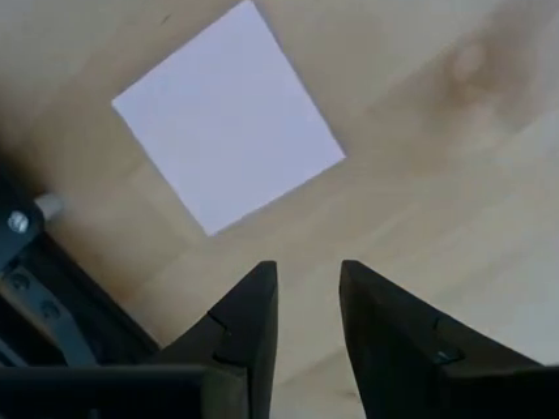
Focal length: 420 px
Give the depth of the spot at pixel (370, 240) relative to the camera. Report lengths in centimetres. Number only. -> 20.2
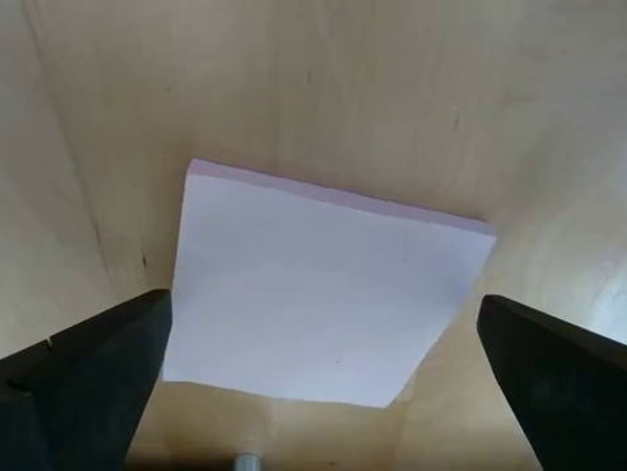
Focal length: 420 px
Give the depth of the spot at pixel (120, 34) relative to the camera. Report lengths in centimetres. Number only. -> 7.7
